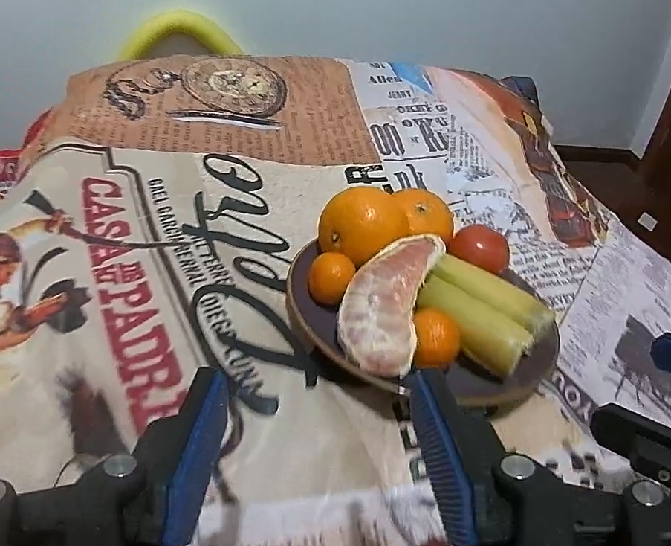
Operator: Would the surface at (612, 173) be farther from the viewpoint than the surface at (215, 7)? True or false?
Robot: true
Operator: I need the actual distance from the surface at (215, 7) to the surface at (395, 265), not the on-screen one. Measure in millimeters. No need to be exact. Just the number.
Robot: 1118
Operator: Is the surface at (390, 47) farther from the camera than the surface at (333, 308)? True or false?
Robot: true
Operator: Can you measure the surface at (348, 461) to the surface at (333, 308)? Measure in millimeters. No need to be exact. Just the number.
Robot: 103
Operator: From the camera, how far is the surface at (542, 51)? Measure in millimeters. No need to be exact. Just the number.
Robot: 1420
